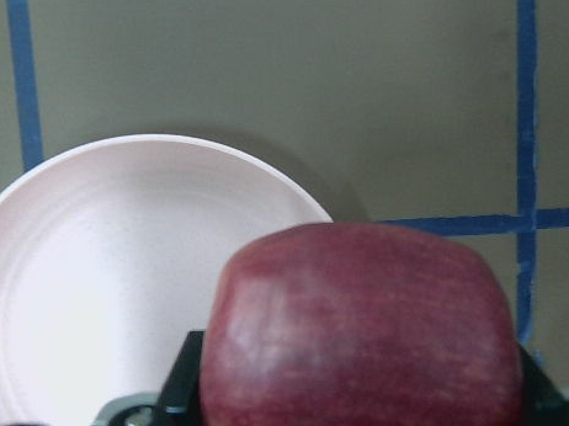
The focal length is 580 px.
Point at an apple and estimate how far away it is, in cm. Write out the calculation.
Position in the image: (361, 387)
Endpoints: (201, 369), (520, 369)
Apparent span = 520 − 201 = 319 px
Actual span ≈ 6.7 cm
Depth = focal length × actual span ÷ apparent span = 580 × 6.7 ÷ 319 = 12.2 cm
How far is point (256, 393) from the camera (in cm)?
11.3
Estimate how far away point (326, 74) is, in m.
0.280
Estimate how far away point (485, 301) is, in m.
0.125
